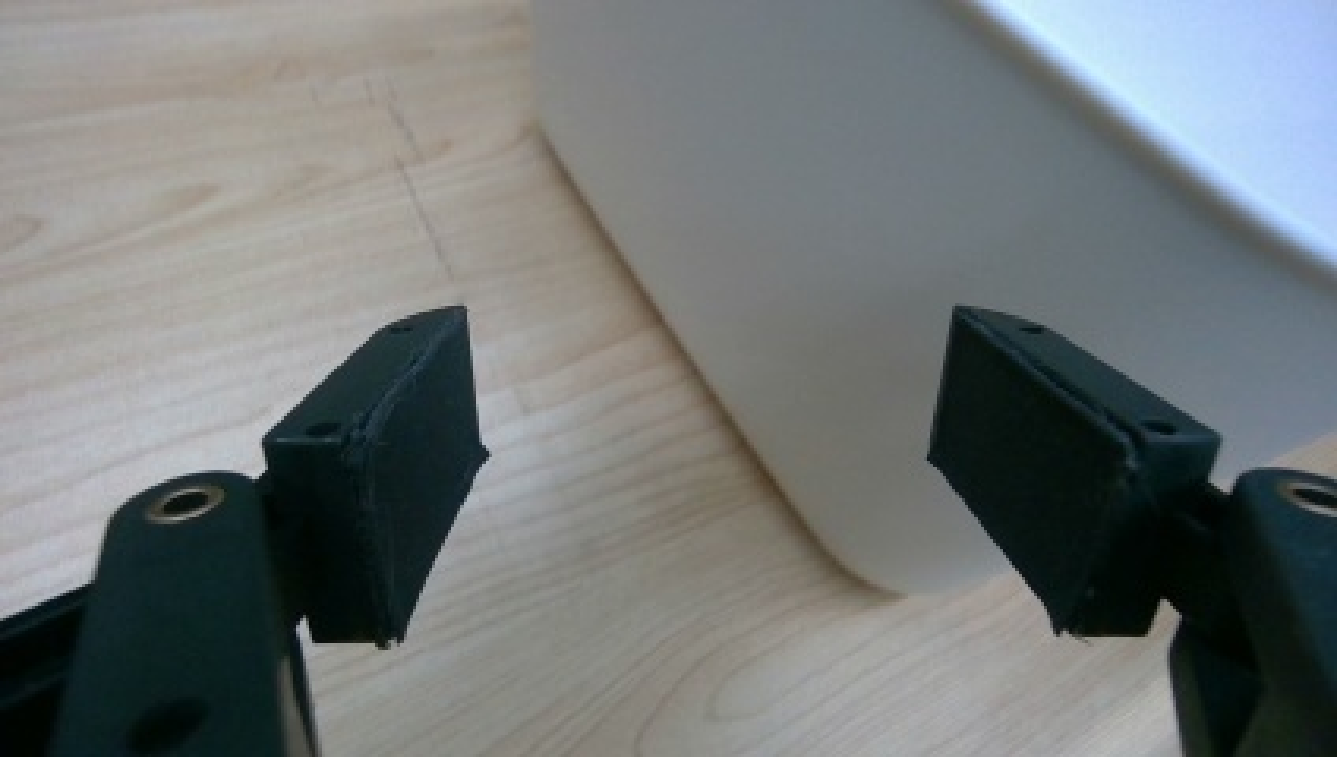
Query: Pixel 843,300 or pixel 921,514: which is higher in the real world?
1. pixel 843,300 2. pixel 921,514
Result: 1. pixel 843,300
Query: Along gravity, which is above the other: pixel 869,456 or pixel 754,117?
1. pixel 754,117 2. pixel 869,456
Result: 1. pixel 754,117
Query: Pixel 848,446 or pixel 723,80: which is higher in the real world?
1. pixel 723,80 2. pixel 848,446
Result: 1. pixel 723,80
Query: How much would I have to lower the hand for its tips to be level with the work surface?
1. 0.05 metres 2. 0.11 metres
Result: 2. 0.11 metres
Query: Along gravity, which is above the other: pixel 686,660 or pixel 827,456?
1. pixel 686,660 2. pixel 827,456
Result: 2. pixel 827,456
